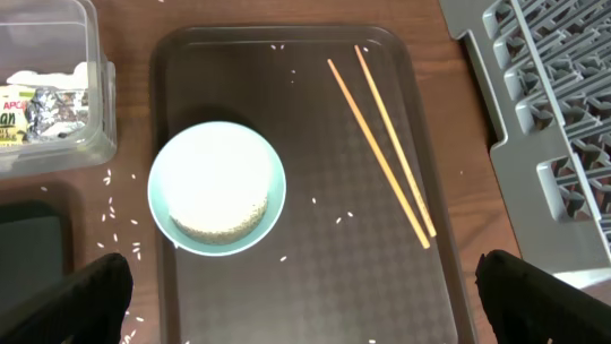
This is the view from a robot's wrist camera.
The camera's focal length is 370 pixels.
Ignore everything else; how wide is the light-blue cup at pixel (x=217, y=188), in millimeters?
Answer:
120 mm wide.
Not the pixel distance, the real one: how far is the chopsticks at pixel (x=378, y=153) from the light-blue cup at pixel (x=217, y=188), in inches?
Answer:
Just about 7.1 in.
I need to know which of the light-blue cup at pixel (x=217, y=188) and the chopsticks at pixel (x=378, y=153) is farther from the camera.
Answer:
The farther one is the chopsticks.
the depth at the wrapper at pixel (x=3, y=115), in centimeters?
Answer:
The depth is 32.6 cm.
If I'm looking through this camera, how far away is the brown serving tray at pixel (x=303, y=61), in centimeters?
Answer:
That's 43.2 cm.
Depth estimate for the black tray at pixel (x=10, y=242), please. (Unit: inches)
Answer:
About 12.5 in.
